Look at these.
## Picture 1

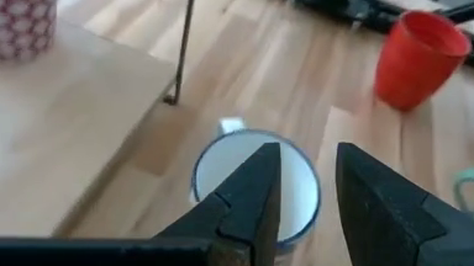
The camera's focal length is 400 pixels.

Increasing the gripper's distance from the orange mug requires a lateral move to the left.
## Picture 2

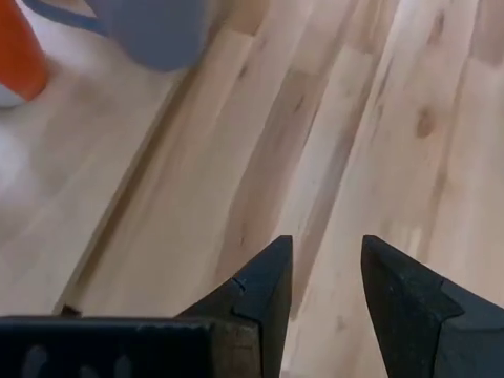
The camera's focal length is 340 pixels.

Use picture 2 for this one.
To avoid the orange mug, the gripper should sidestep right.
